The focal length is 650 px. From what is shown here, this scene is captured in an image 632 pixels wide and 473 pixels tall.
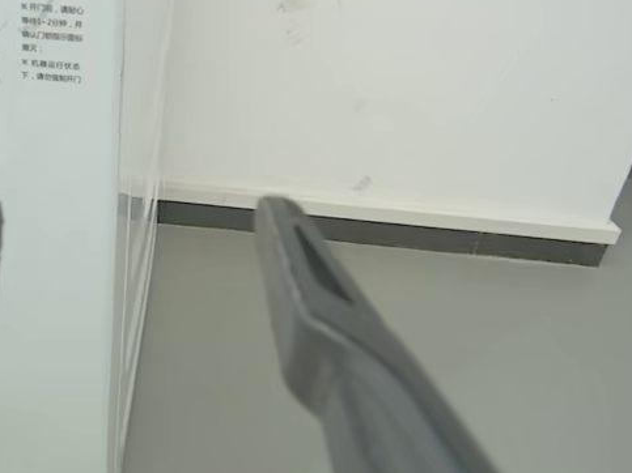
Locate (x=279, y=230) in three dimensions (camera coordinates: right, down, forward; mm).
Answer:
(-6, -1, 105)

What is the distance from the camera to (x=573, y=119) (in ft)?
3.391

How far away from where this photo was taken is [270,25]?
895 mm

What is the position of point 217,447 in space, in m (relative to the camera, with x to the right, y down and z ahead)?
(-0.106, 0.228, 0.721)

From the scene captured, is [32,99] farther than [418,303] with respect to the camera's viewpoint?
No

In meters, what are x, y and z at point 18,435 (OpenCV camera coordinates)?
(-0.205, 0.144, 0.432)

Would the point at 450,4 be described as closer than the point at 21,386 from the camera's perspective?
No

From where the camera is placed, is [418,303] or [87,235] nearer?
[87,235]

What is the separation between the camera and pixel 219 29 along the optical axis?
2.911 feet

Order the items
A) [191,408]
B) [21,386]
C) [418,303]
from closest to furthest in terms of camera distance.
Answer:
[21,386]
[191,408]
[418,303]

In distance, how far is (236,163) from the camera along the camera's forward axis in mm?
1010

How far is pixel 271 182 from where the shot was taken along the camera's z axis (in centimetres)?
103.0

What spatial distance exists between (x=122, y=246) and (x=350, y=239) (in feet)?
2.453

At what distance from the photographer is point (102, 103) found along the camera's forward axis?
299 millimetres

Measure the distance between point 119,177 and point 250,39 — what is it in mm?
622

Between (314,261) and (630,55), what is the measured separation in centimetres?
100.9

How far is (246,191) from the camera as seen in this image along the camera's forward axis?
3.398 ft

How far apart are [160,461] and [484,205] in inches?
25.45

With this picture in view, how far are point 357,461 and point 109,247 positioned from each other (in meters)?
0.293

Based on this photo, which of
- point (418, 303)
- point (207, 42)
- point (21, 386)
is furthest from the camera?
point (418, 303)

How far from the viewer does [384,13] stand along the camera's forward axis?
90.7 centimetres

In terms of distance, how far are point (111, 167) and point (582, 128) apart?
0.868 meters

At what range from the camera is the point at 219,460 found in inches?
27.83
